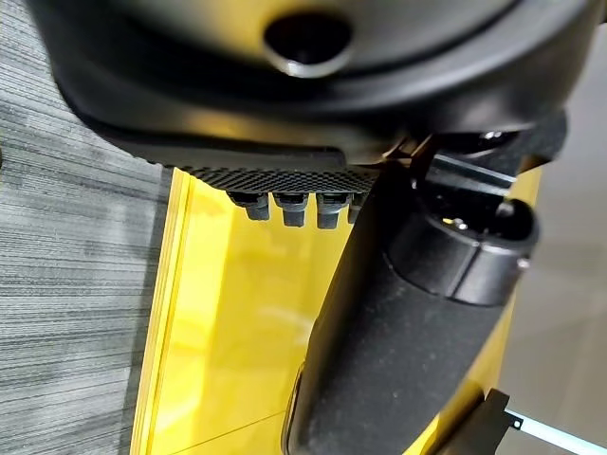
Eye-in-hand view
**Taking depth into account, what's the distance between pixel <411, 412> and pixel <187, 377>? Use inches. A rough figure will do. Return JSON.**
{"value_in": 21}

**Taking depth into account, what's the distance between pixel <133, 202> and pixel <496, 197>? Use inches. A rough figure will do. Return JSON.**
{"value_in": 26}

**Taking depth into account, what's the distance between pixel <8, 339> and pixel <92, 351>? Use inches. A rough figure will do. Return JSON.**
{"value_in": 5}

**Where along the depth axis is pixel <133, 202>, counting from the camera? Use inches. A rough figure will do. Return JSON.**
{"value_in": 23}

